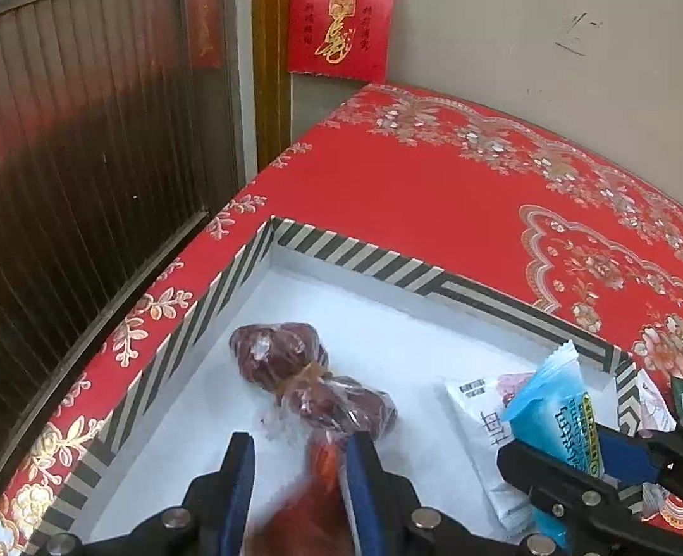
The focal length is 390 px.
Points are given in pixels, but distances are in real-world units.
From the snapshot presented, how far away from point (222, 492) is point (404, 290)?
0.492 feet

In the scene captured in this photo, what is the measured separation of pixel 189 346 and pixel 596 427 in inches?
7.19

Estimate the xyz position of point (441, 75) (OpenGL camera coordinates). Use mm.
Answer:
(173, 344, -577)

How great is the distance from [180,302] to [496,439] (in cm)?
18.0

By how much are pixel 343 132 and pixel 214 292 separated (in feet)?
0.944

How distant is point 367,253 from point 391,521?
14.8cm

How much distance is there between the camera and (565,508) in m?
0.095

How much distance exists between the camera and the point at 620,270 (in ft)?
0.983

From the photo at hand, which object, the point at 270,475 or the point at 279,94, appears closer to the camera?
the point at 270,475

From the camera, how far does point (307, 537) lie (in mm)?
95

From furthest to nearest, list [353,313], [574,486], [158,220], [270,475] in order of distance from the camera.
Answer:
[158,220] → [353,313] → [270,475] → [574,486]

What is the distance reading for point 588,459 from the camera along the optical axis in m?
0.118

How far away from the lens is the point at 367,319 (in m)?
0.209

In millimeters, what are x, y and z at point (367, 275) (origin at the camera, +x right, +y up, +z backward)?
(14, 1, -212)

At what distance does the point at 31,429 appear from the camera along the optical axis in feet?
1.054

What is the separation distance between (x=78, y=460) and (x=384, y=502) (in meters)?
0.107

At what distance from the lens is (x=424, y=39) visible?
21.48 inches

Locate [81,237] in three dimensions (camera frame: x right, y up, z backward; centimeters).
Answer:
(-29.6, 5.9, -37.7)

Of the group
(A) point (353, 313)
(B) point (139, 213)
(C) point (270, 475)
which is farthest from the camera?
(B) point (139, 213)

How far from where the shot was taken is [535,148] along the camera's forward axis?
47.2 cm

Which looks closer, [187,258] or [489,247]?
[187,258]

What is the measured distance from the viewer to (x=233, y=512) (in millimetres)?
75

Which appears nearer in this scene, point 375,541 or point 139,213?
point 375,541
